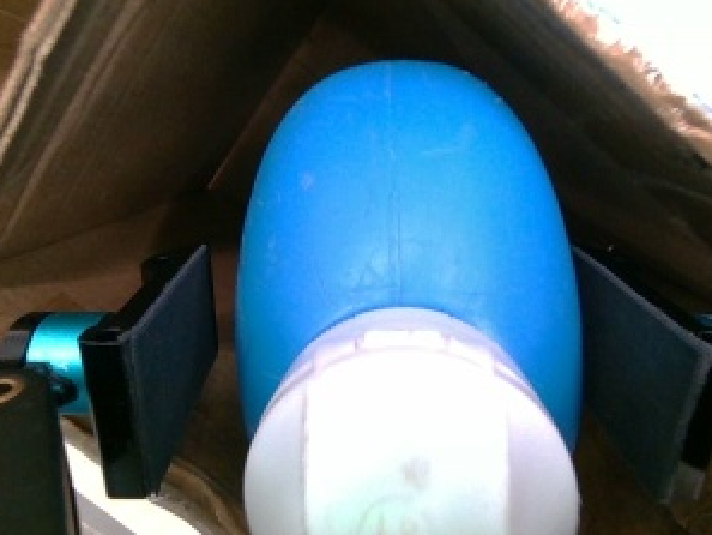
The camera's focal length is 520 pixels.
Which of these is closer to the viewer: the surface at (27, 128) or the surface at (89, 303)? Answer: The surface at (27, 128).
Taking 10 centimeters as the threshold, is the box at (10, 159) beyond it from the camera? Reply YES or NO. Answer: NO.
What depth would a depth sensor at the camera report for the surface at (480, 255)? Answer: 8.0 centimeters.
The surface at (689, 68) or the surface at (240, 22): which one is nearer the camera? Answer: The surface at (240, 22).
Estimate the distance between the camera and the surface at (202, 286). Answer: 9.7 centimeters.
